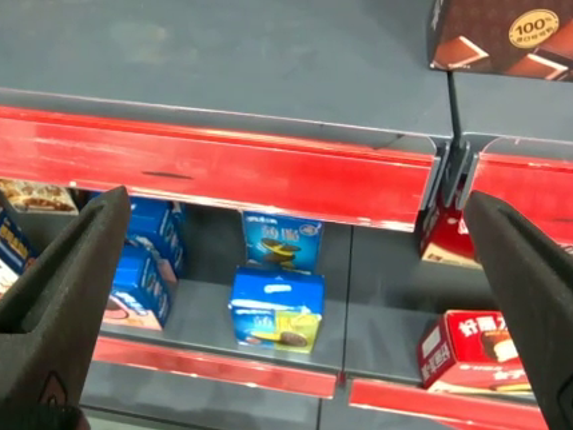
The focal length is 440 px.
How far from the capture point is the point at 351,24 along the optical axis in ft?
0.846

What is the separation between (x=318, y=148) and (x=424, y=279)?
18.52 inches

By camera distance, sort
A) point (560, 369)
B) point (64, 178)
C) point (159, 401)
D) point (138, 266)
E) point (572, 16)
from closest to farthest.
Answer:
point (560, 369) < point (572, 16) < point (64, 178) < point (138, 266) < point (159, 401)

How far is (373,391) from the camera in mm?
568

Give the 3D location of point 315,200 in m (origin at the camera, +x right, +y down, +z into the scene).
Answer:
(0.015, -0.008, 0.234)

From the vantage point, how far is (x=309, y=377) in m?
0.576

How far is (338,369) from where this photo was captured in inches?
22.26

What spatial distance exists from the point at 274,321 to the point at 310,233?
0.116m

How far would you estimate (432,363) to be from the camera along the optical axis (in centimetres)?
52.1

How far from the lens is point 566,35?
0.212 m

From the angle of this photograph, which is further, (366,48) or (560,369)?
(366,48)

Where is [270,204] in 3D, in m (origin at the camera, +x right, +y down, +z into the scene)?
(-0.009, -0.005, 0.238)

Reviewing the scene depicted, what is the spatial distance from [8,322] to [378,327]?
56.1 cm

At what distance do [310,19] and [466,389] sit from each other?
0.465 metres

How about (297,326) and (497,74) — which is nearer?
(497,74)

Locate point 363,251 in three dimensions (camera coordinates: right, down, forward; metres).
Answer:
(0.114, 0.054, 0.652)

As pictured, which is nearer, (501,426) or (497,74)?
(497,74)

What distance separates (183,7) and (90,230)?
213mm

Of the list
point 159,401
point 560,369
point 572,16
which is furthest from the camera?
point 159,401

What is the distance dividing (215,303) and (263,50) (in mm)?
438

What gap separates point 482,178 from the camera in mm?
214

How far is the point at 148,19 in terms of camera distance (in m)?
0.258

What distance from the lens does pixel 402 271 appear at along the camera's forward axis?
63.6cm
